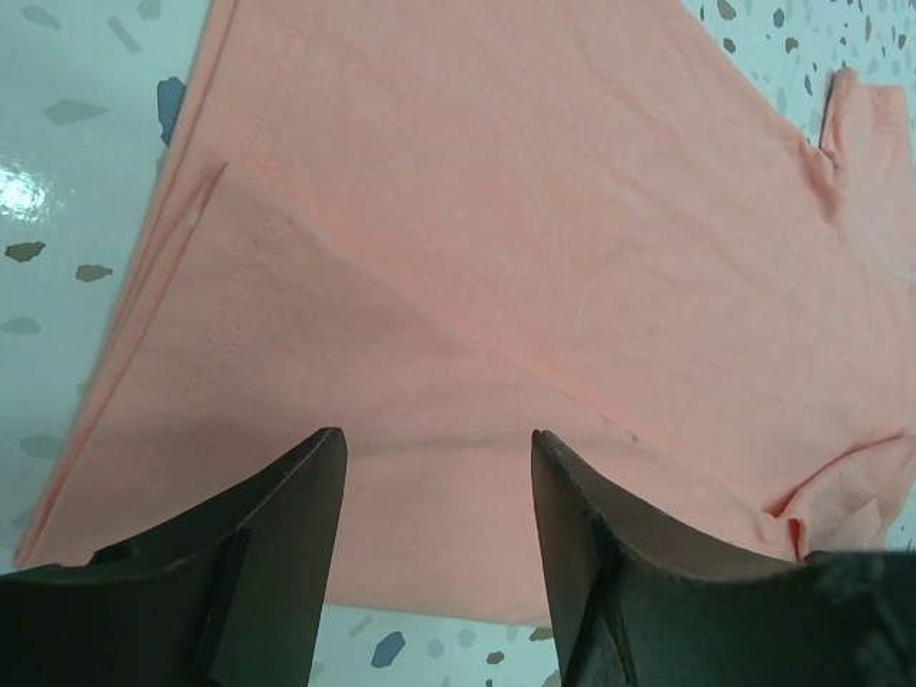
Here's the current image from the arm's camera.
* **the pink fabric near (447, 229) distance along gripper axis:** 11.1 centimetres.
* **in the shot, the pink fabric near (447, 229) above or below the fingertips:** Above.
